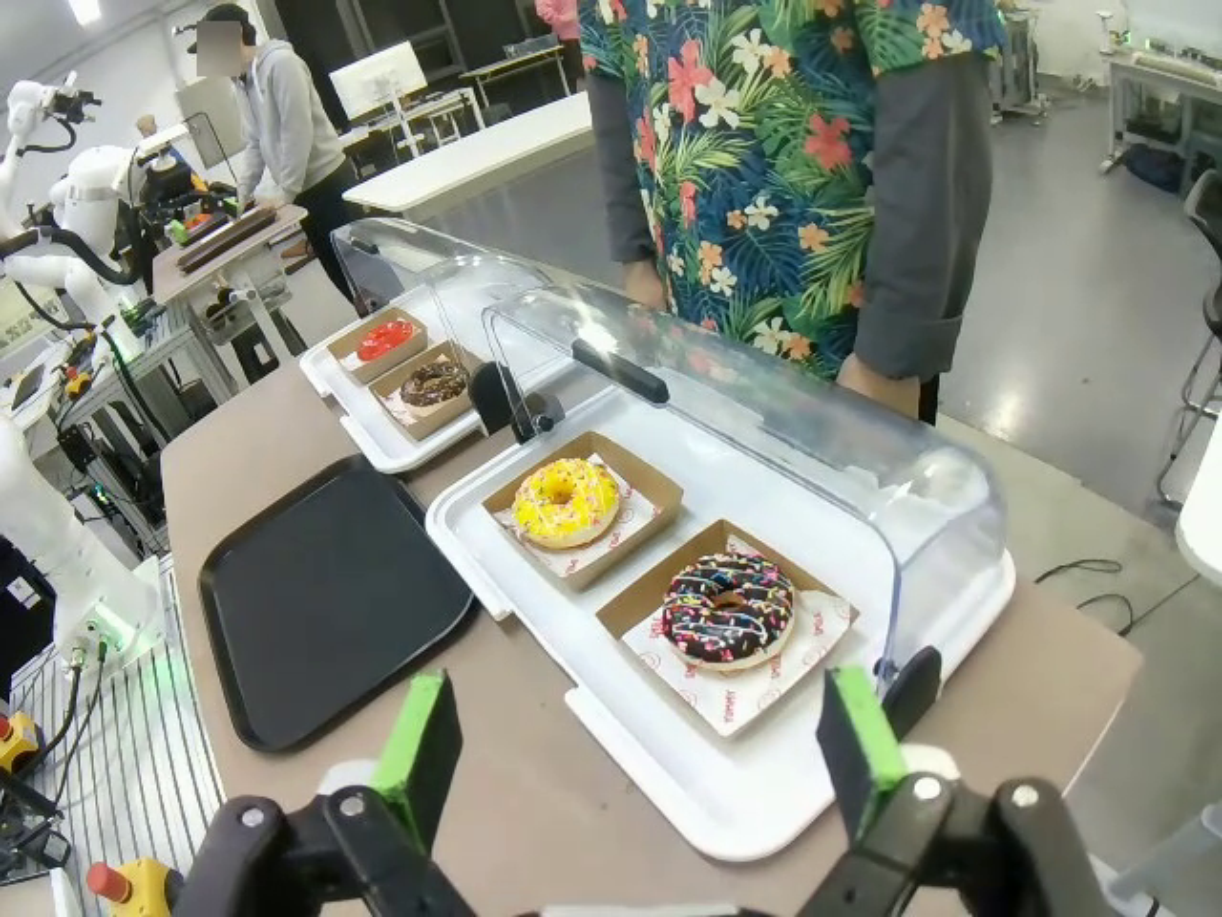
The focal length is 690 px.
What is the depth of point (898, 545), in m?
0.319
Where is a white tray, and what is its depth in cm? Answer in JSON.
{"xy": [745, 793], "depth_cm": 39.7}
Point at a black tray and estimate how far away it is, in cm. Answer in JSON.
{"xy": [329, 591], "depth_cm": 64.1}
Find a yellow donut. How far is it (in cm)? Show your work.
Location: (566, 505)
Edge pixels: (514, 516), (617, 490)
Apparent size = √((617 - 514)² + (516 - 490)²) = 106 px
Actual size ≈ 9.4 cm
Depth = focal length · actual size / apparent size = 690 · 9.4 / 106 = 61.2 cm
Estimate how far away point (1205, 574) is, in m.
0.414
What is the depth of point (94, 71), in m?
3.546
